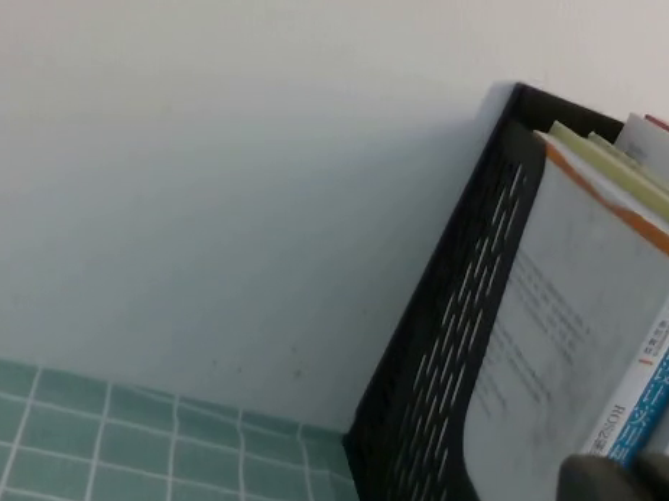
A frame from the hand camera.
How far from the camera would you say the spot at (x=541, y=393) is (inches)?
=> 17.4 inches
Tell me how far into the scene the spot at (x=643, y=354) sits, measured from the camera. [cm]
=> 37.5 centimetres
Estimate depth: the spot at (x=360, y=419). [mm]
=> 658 millimetres
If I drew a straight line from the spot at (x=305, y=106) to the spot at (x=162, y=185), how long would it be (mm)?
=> 107 millimetres
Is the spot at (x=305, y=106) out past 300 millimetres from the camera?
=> yes
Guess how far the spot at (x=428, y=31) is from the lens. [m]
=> 0.563 metres
